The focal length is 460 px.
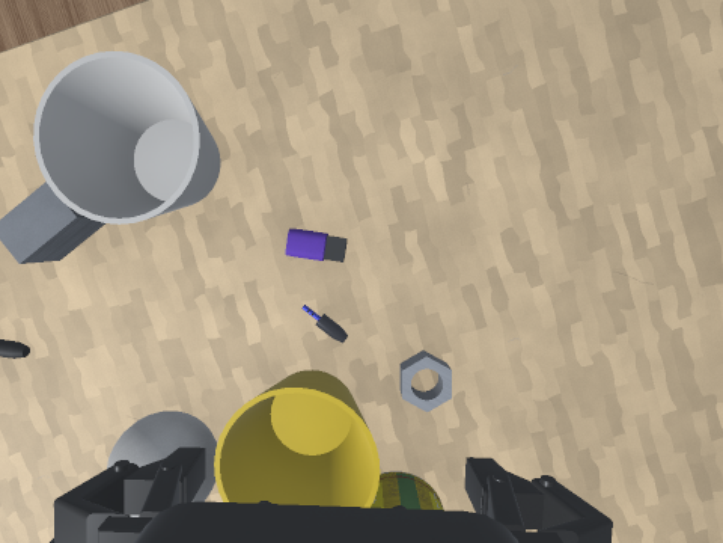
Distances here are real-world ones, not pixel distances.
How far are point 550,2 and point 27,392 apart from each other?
439 millimetres

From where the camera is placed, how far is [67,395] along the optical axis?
316 mm

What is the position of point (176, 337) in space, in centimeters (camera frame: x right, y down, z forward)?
(-12.8, 4.6, 31.2)

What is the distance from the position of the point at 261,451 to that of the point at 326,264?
12.7 centimetres

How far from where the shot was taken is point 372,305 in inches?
12.23

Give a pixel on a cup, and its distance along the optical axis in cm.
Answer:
(298, 447), 31.5 cm

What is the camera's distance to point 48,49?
11.67 inches

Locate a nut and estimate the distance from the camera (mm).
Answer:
(431, 394), 307 mm

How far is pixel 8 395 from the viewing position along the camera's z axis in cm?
31.6

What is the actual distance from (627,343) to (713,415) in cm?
7.6

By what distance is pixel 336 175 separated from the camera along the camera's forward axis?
30.4 centimetres

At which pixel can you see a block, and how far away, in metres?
(42,228), 0.268 metres

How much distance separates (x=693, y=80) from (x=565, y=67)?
0.08m

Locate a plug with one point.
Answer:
(327, 326)

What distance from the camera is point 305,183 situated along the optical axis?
304 mm

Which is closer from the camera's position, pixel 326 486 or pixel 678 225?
pixel 326 486

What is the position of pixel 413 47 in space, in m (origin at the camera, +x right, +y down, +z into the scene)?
(0.033, -0.144, 0.297)

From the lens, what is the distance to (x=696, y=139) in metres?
0.30

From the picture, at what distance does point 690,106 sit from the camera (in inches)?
11.83
